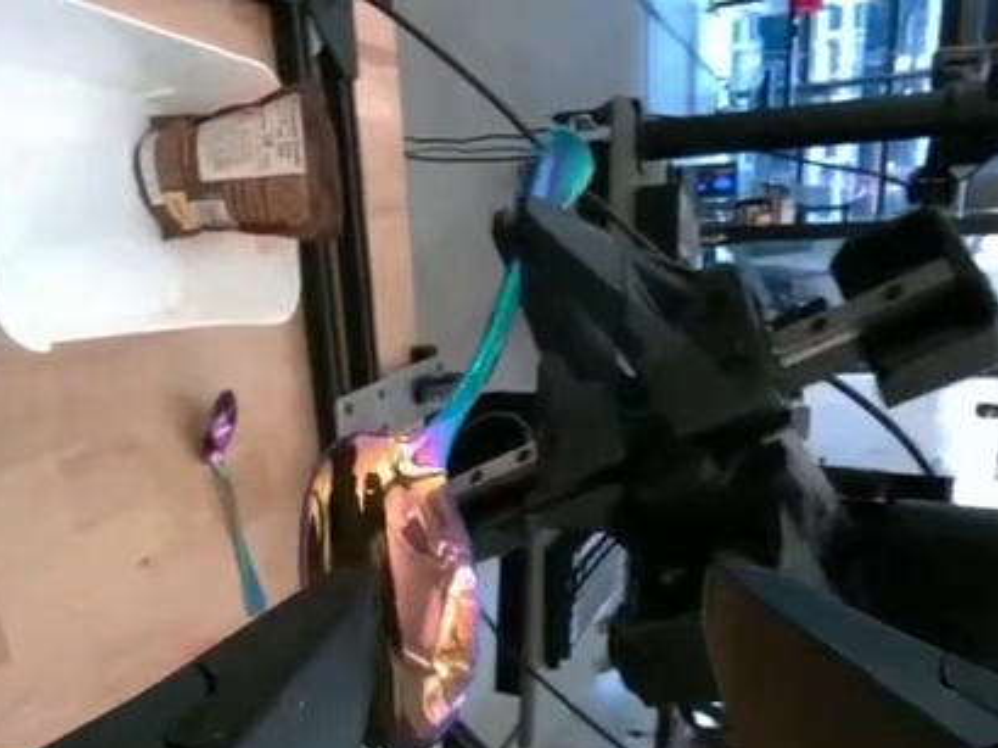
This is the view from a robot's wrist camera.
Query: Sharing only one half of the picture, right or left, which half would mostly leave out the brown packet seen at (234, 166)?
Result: right
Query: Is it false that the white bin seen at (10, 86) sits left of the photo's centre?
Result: no
